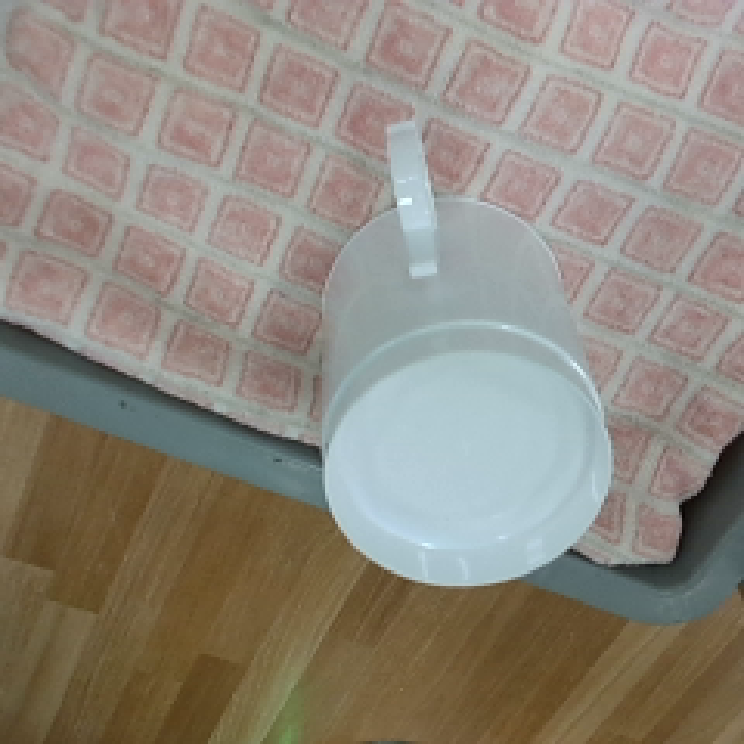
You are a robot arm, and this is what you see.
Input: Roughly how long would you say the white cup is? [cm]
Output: ~10.5 cm
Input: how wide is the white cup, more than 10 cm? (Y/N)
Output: N
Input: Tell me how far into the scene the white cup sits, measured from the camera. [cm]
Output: ~21.8 cm
